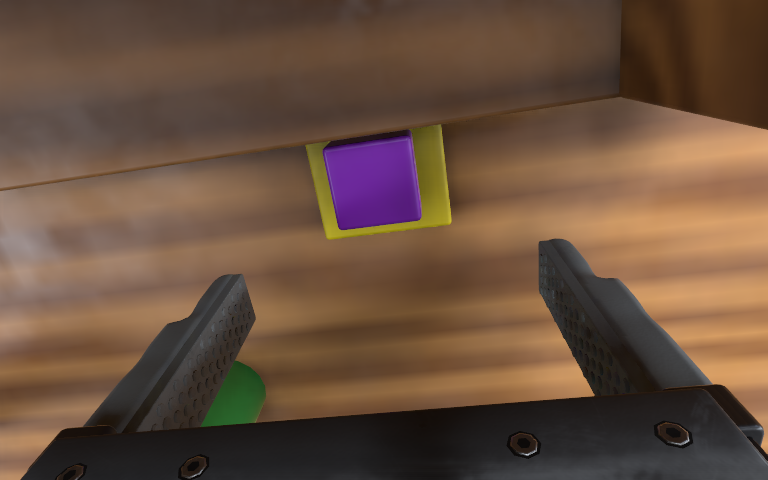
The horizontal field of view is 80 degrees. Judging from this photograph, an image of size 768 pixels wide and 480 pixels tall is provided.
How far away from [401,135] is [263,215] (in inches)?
3.53

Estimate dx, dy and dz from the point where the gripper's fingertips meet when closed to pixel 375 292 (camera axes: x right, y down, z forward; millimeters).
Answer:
(-7, 13, 75)

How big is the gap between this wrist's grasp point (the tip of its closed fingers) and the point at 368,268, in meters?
0.071

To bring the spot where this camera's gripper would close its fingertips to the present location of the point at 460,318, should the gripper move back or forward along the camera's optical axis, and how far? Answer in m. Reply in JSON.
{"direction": "forward", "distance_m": 0.077}

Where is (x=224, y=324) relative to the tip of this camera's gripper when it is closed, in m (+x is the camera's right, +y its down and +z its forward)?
(-0.053, 0.012, -0.020)

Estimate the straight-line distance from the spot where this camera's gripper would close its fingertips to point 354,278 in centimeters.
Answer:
7.5

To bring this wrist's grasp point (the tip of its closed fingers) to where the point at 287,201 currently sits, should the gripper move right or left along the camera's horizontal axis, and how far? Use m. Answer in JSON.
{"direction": "left", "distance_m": 0.049}

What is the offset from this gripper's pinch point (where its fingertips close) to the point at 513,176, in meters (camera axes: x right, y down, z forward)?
(0.058, -0.044, 0.047)

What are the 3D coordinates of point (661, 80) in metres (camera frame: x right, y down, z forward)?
(0.077, -0.044, 0.127)

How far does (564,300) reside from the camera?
0.130m

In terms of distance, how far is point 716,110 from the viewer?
4.13 inches

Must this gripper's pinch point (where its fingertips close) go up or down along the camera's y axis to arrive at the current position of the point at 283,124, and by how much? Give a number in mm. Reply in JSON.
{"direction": "up", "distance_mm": 58}

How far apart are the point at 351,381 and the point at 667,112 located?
20.6cm

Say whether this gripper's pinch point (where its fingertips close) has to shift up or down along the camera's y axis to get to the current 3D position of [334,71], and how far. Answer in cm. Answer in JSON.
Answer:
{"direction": "up", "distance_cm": 7.4}

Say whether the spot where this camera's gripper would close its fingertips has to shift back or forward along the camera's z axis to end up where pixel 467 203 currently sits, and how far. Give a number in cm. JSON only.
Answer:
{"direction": "forward", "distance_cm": 5.3}

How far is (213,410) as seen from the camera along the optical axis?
0.227m

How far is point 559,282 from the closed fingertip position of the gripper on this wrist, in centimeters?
5.8

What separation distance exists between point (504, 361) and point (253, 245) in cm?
14.8

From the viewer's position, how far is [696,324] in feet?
0.766

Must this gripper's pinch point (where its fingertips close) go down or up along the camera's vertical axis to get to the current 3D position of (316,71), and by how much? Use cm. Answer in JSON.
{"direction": "up", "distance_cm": 7.5}
